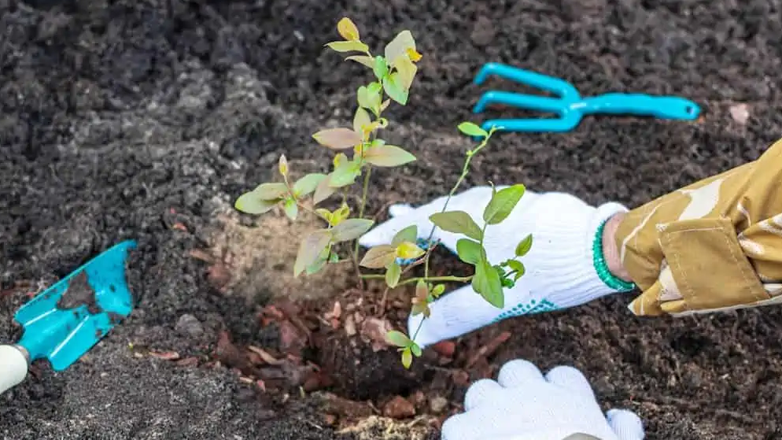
**Question:** how big is the blue garden hand fork lengthwise
[cm]
**Answer:** 21.4cm.

**Question:** Measure the width of the white gardening glove at <541, 265> from the image. [cm]
**Answer:** 10.6cm.

**Question:** Next, the distance between the blue garden hand fork at <570, 103> and the white gardening glove at <541, 265>. [cm]
**Answer:** 28.0cm.

**Question:** Calculate the distance from the blue garden trowel at <38, 338> to the green glove cuff at <604, 267>. [cm]
**Answer:** 46.0cm.

**Question:** The green glove cuff at <604, 267> is how far from the camera in cm?
**Answer:** 88.4cm.

